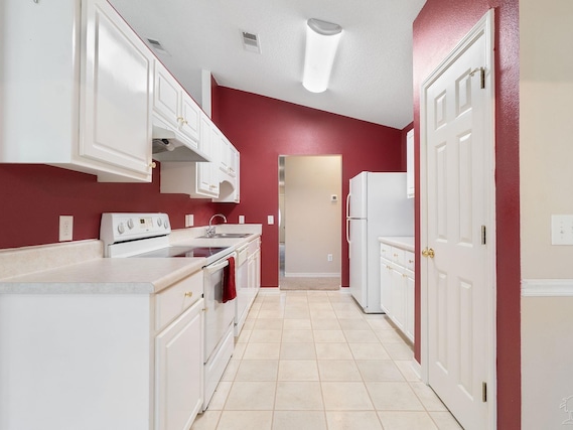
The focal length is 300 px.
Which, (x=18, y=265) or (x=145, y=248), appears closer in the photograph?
(x=18, y=265)

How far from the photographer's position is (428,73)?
2016 millimetres

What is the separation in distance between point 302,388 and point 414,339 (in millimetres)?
980

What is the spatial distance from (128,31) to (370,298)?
3310 mm

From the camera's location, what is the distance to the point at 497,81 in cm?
132

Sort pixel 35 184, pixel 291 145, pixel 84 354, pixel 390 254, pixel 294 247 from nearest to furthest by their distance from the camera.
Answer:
pixel 84 354 → pixel 35 184 → pixel 390 254 → pixel 291 145 → pixel 294 247

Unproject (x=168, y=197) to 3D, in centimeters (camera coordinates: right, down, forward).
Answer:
(-108, -16, 277)

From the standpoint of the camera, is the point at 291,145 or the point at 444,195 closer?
the point at 444,195

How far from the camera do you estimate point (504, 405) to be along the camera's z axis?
129 centimetres

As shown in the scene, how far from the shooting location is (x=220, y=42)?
322 centimetres

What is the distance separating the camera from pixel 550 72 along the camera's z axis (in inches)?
46.2

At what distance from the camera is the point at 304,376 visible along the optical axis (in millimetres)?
2169

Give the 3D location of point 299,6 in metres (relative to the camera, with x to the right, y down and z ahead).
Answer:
(0.11, -1.68, 2.39)

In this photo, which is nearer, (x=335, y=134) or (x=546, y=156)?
(x=546, y=156)

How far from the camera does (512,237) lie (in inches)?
48.2

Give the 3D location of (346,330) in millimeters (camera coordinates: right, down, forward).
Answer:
(620, 1183, 3014)

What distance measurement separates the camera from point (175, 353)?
134 cm

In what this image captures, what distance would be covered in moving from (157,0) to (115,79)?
1.73 metres

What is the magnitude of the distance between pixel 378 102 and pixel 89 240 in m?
3.48

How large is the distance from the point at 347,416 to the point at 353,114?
3.82 meters

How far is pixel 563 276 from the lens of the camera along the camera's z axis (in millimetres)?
1171

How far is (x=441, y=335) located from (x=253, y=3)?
2.90m

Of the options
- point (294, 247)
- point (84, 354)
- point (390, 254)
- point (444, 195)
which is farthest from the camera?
point (294, 247)
